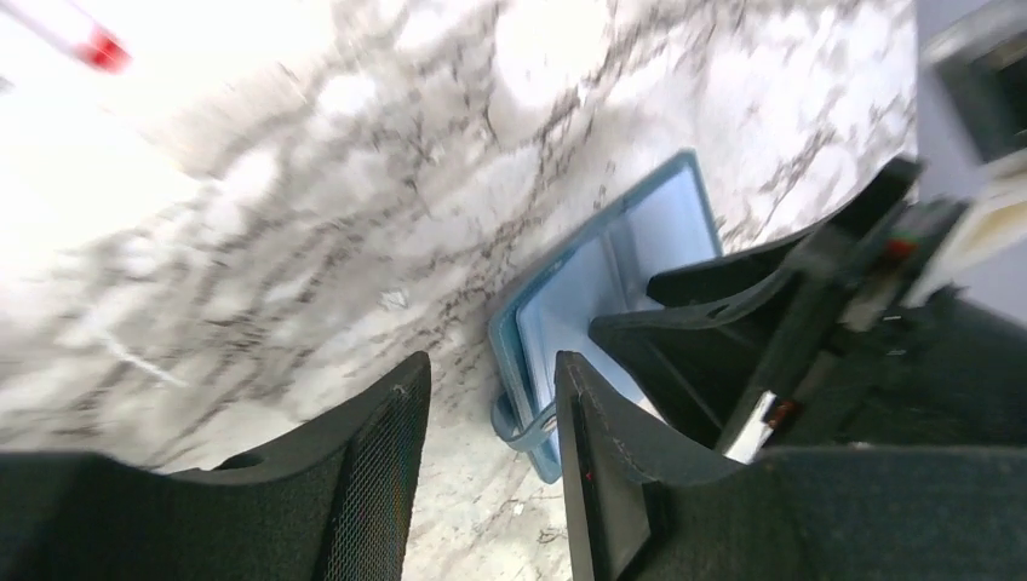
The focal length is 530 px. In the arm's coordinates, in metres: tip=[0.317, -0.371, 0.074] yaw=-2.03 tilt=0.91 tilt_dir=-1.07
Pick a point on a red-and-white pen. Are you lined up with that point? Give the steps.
Red-and-white pen: pixel (80, 33)
Spot straight below the gripper: (400, 324)
Offset right in the image ≈ -0.084 m
Offset up in the image ≈ 0.086 m
Image right, in the arm's axes = (cos(yaw), sin(yaw)) = (cos(-2.03), sin(-2.03)) = (-0.443, -0.896)
Image up, in the arm's axes = (-sin(yaw), cos(yaw)) = (0.896, -0.443)
Move = offset right × image right + offset up × image up = -0.084 × (-0.443, -0.896) + 0.086 × (0.896, -0.443) = (0.114, 0.037) m
Goal = tip + move = (0.317, -0.371) + (0.114, 0.037) = (0.431, -0.334) m
Distance to move = √(0.114² + 0.037²) = 0.120 m
Lined up (within 0.02 m)? 0.120 ≥ 0.02, so no
